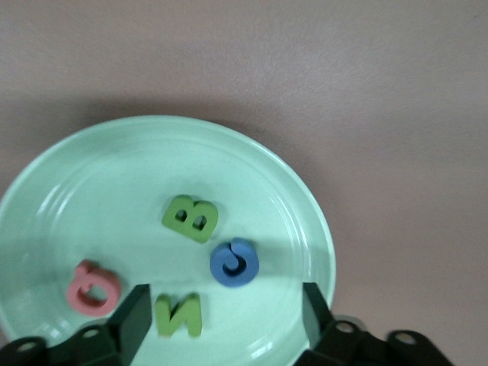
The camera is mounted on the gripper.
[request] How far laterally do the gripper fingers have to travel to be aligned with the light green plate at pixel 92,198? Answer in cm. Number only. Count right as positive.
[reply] -8.1
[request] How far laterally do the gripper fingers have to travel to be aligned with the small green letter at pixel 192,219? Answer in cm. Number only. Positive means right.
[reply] -2.1
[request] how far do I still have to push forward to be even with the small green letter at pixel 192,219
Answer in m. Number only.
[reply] 0.017
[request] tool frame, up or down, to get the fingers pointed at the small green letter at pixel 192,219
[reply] up
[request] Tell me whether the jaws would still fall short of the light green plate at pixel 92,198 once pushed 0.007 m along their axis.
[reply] Yes
